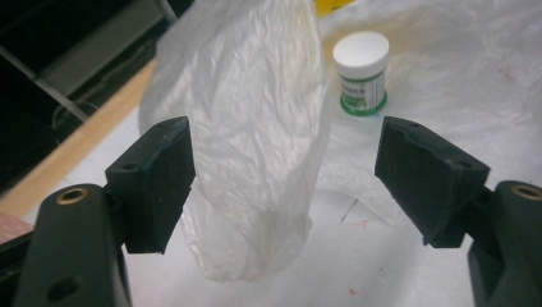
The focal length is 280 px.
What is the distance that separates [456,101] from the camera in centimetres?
21.8

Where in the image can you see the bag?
(249, 128)

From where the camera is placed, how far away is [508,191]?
71mm

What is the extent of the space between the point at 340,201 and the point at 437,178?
0.405ft

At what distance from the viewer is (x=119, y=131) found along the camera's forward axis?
326 millimetres

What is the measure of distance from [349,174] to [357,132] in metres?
0.04

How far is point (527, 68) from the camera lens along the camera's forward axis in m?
0.22

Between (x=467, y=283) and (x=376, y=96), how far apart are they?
0.14 meters

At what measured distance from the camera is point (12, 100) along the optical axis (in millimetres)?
1238

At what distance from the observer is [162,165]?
83 mm

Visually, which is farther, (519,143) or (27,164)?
(27,164)

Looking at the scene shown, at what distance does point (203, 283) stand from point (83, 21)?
1613mm

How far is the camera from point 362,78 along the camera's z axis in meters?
0.20

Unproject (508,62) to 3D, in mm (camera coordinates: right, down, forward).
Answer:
(193, -75, 225)

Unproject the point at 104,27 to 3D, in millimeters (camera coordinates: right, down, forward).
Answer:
(-857, -649, 1410)

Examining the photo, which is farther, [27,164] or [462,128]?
[27,164]

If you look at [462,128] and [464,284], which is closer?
[464,284]

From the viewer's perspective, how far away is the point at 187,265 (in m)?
0.21
